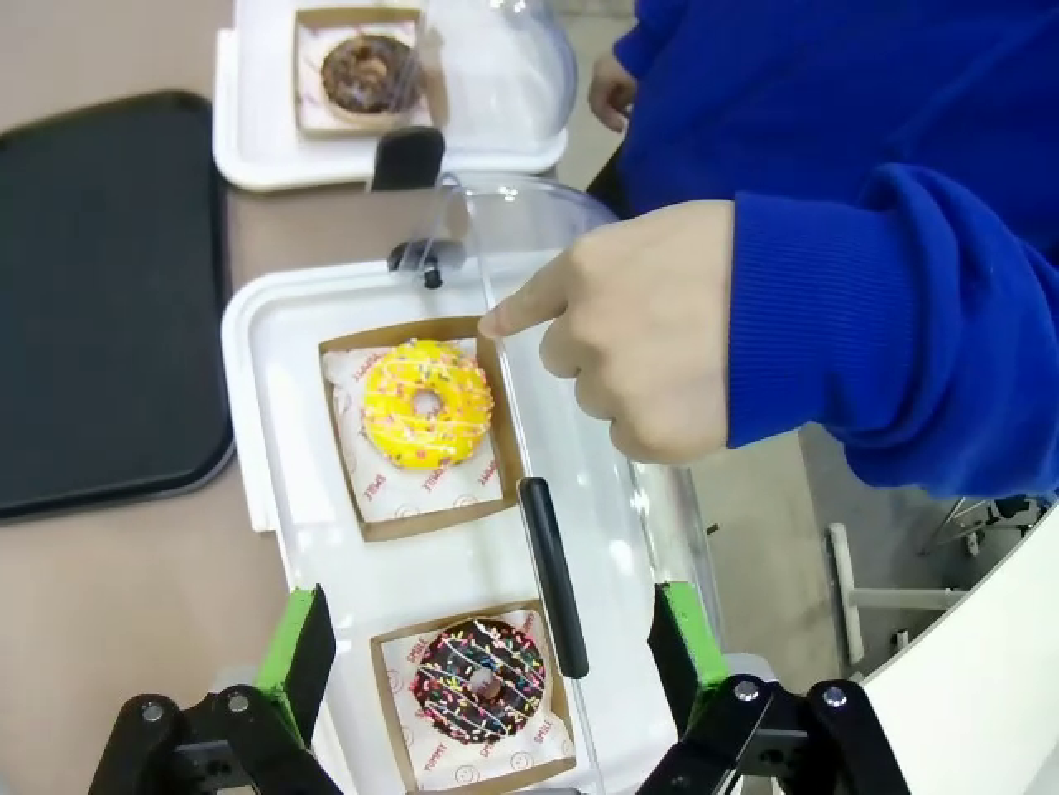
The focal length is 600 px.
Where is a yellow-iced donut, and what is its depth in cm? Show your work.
Position in the image: (427, 398)
Edges: (423, 467), (432, 341)
Size in the image = sqrt((432 - 423)^2 + (467 - 341)^2) = 126 px
True size ≈ 9.0 cm
Depth = focal length * true size / size in the image = 600 * 9.0 / 126 = 42.9 cm
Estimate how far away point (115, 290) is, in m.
0.38
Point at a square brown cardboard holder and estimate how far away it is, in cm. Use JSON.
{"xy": [447, 330], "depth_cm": 44.4}
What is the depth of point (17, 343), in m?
0.34
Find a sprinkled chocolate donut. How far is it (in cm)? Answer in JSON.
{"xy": [480, 678], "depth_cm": 39.3}
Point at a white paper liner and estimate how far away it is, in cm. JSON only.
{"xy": [447, 762], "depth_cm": 39.6}
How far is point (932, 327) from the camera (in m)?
0.16
